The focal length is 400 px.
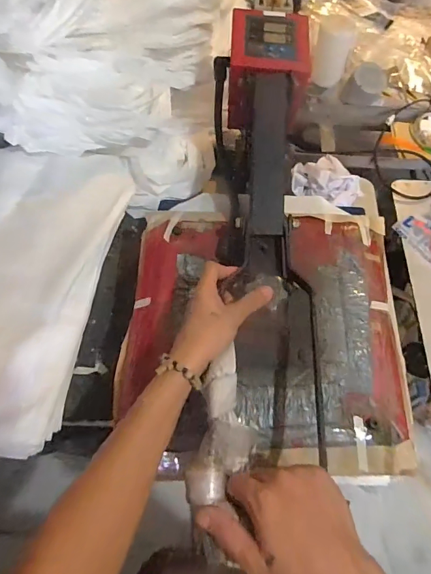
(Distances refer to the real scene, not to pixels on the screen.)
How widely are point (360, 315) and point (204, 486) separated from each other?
0.30m

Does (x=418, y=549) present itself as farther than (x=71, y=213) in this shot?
Yes

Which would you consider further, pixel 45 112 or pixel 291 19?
pixel 45 112

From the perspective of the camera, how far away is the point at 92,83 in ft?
2.27

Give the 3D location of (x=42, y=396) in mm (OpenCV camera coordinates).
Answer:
(-233, 142, 620)

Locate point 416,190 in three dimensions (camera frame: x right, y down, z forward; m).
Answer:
(0.471, -0.228, 0.856)

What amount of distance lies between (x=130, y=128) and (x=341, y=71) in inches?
24.27

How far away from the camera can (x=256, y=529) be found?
1.222 feet

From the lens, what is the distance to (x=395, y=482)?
123.3 centimetres

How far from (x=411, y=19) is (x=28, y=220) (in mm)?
1292

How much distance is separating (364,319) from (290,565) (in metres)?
0.32

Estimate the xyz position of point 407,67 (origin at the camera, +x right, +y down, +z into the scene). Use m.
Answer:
(0.528, -0.606, 0.961)

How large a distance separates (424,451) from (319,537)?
110.7 centimetres

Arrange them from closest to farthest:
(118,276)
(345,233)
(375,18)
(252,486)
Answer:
(252,486)
(345,233)
(118,276)
(375,18)

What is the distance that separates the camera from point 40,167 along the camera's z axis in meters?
0.79

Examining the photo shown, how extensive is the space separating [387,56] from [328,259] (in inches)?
31.30

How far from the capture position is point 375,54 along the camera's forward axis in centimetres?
100.8

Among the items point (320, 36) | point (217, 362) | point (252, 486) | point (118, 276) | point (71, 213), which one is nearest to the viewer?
point (252, 486)

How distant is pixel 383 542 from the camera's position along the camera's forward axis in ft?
3.96

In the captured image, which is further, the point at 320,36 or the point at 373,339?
the point at 320,36

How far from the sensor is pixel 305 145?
53.58 inches

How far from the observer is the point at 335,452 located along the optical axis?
0.53 meters

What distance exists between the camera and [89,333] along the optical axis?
2.483 feet
